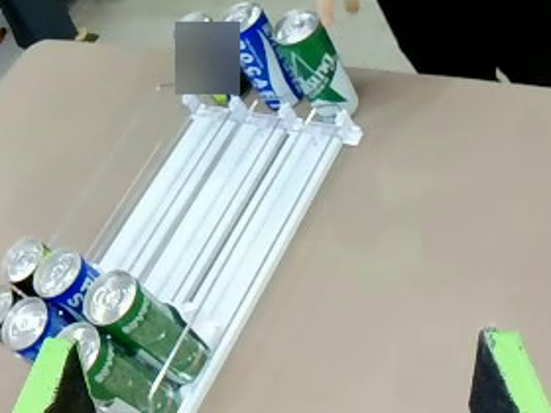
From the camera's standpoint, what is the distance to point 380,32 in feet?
7.177

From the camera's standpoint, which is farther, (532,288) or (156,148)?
(156,148)

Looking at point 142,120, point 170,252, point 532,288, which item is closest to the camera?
point 532,288

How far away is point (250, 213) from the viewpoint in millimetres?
756

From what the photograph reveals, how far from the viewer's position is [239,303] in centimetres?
69.7

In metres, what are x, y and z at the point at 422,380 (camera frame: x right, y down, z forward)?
(0.120, 0.147, 0.580)

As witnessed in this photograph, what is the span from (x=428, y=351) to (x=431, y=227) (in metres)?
0.124

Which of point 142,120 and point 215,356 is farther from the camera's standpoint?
point 142,120

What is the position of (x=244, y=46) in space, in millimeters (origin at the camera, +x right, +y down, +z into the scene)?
(-33, -171, 756)

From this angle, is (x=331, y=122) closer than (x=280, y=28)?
No

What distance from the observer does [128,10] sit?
2.921 m

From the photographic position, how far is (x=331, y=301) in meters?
0.661

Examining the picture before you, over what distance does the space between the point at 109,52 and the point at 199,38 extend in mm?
321

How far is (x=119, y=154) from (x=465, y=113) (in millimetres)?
447

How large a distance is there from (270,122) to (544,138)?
0.311m

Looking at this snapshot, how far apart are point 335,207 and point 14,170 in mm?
525

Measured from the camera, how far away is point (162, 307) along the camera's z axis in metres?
0.611

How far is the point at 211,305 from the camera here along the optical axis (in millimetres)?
708

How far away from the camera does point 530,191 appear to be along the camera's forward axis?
63.7cm

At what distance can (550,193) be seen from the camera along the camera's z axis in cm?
62.6

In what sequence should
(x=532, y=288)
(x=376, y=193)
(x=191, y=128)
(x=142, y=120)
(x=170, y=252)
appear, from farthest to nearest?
(x=142, y=120)
(x=191, y=128)
(x=170, y=252)
(x=376, y=193)
(x=532, y=288)

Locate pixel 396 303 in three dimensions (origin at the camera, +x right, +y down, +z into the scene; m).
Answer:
(0.107, 0.088, 0.632)

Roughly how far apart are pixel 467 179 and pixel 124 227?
0.391m
